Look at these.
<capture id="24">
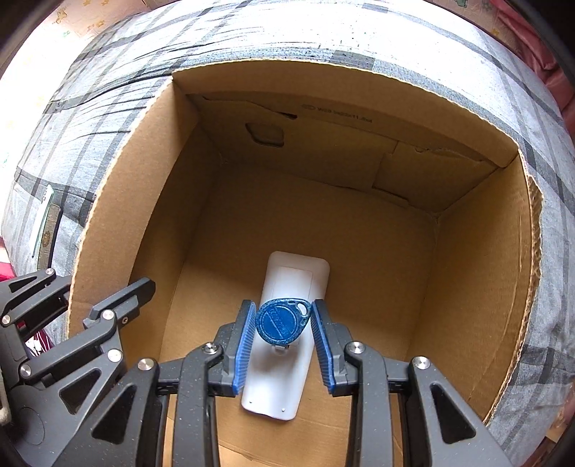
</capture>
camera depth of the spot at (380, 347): 15.3 cm
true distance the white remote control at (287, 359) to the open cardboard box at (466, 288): 13.1 cm
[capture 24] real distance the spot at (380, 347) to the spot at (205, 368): 14.1 cm
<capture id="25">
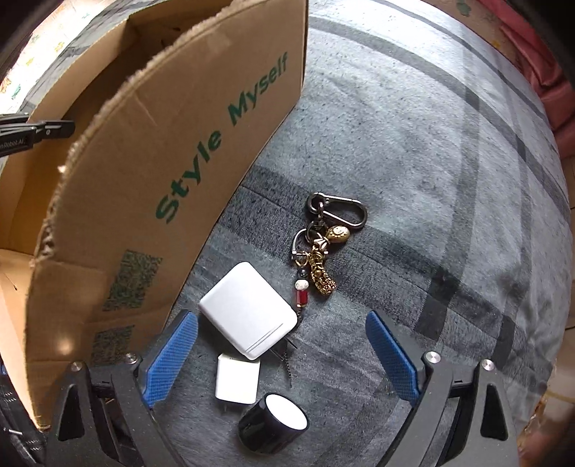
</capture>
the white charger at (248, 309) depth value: 12.5 cm
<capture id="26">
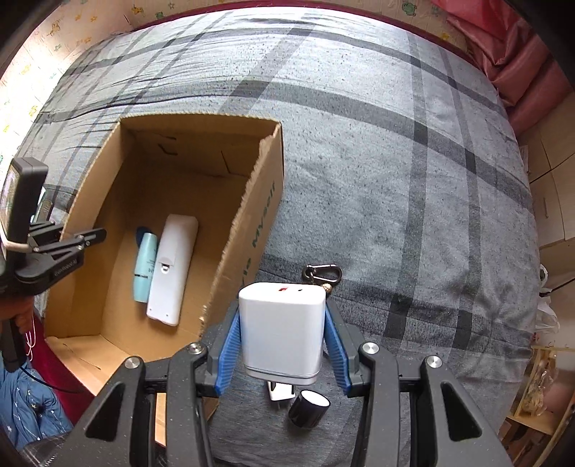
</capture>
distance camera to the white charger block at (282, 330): 10.1 cm
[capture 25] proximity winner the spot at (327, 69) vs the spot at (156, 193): The spot at (156, 193)
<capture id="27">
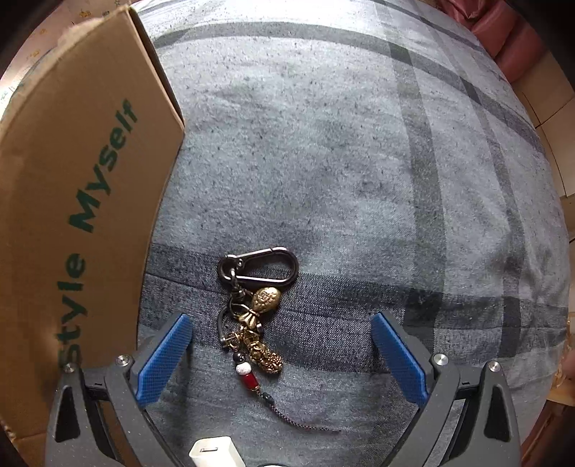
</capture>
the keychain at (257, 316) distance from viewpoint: 11.6 cm
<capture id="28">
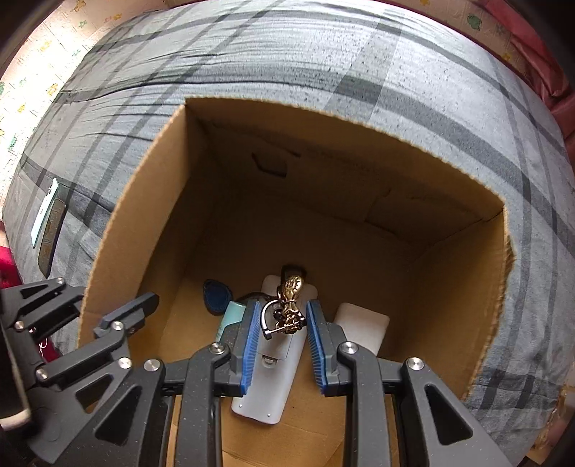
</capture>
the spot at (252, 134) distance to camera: 13.1 cm
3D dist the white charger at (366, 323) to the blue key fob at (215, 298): 13.2 cm
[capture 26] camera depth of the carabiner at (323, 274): 25.0 cm
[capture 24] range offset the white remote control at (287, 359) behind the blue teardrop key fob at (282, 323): 2.8 cm
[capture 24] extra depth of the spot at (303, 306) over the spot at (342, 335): 4.2 cm
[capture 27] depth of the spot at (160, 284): 11.8 cm
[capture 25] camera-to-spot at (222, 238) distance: 15.1 cm
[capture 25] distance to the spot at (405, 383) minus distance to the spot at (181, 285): -8.1 cm
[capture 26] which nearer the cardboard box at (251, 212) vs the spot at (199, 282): The cardboard box at (251, 212)
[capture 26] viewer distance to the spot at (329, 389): 21.8 cm
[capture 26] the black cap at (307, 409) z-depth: 18.9 cm
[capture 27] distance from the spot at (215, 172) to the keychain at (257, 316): 9.1 cm
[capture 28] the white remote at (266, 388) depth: 15.9 cm
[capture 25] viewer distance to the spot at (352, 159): 15.9 cm
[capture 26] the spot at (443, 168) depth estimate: 27.3 cm
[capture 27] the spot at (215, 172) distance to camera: 13.0 cm
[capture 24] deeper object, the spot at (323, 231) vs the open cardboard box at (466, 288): The spot at (323, 231)
